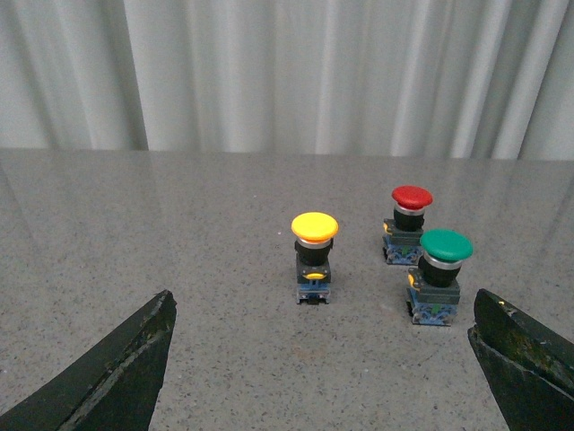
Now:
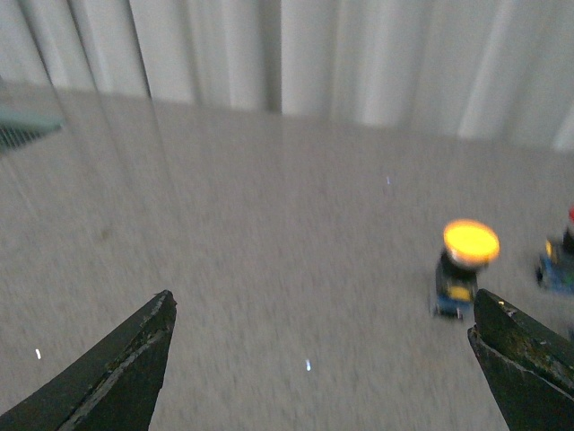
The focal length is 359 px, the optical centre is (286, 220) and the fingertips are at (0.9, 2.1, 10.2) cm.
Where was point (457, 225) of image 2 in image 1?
[302, 215]
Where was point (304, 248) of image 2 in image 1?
[173, 269]
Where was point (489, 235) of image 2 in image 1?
[329, 219]
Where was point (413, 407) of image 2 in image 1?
[287, 392]
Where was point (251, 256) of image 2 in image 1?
[116, 287]
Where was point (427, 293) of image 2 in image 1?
[293, 286]
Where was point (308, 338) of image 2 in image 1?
[178, 349]
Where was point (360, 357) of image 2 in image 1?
[234, 358]
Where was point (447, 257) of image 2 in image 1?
[299, 245]
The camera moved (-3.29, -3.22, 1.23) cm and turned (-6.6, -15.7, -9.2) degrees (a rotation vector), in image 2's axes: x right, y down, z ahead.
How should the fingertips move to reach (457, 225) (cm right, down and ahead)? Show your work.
In image 1: (302, 215)
Lens distortion: small
Without the rotation = (302, 215) rotated by (6.6, 15.7, 9.2) degrees = (409, 183)
Parallax in x = 409 − 457 = -48 px
Pixels from centre = 409 − 286 = 123 px
Depth = (focal length × move right − pixels from centre × move ahead) ÷ parallax = (359 × (-3.29) − 123 × 1.23) ÷ (-48) = (-1181.11 − 151.29) ÷ (-48) = -1332.4 ÷ (-48) = 27.8 cm
Right of the camera = (x − centre x) × depth ÷ focal length = (457 − 286) × 27.8 ÷ 359 = 13.2 cm
Down from the camera = (y − centre y) × depth ÷ focal length = (225 − 220) × 27.8 ÷ 359 = 0.4 cm
From the fingertips = (right, down, depth) − fingertips = (13.2, 0.4, 27.8) − (0.9, 2.1, 10.2) = (12.3, -1.7, 17.6) cm
Between the fingers? no
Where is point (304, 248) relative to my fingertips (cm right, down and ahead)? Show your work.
In image 1: (173, 269)
Lens distortion: small
Without the rotation = (173, 269) rotated by (6.6, 15.7, 9.2) degrees = (272, 216)
Parallax in x = 272 − 304 = -32 px
Pixels from centre = 272 − 286 = -14 px
Depth = (focal length × move right − pixels from centre × move ahead) ÷ parallax = (359 × (-3.29) − (-14) × 1.23) ÷ (-32) = (-1181.11 − (-17.22)) ÷ (-32) = -1163.89 ÷ (-32) = 36.4 cm
Right of the camera = (x − centre x) × depth ÷ focal length = (304 − 286) × 36.4 ÷ 359 = 1.8 cm
Down from the camera = (y − centre y) × depth ÷ focal length = (248 − 220) × 36.4 ÷ 359 = 2.8 cm
From the fingertips = (right, down, depth) − fingertips = (1.8, 2.8, 36.4) − (0.9, 2.1, 10.2) = (0.9, 0.7, 26.2) cm
Between the fingers? no
